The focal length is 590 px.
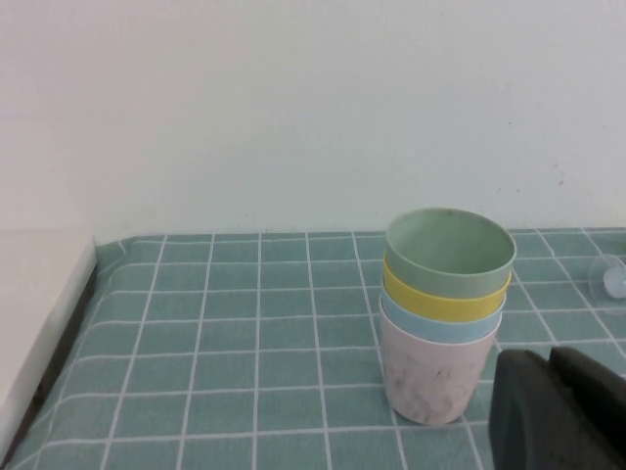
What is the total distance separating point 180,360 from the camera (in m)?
0.484

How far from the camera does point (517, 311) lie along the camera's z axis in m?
0.545

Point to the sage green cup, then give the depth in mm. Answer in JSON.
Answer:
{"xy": [450, 253], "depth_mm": 414}

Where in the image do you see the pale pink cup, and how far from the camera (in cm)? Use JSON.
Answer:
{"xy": [429, 376], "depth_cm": 38.9}

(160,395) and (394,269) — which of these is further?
(160,395)

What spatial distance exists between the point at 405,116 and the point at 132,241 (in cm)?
32.1

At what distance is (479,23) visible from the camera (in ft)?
1.845

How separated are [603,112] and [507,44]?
13.3 cm

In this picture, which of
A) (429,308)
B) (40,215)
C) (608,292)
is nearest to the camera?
(429,308)

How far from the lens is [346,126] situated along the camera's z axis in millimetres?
609

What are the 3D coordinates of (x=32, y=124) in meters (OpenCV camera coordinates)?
(-0.277, -0.114, 0.590)

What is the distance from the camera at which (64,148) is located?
23.83 inches

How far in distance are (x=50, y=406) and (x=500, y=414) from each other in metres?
0.423

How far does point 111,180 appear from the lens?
627 mm

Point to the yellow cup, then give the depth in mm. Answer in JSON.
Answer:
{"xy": [445, 301], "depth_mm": 349}

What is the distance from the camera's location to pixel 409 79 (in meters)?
0.587

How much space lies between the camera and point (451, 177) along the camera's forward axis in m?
0.646

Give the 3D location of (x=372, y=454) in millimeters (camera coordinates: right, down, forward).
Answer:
(39, 145, 404)

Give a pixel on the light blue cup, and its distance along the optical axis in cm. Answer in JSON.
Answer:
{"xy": [439, 328], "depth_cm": 36.2}

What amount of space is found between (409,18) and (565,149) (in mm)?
224

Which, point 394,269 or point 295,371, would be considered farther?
point 295,371
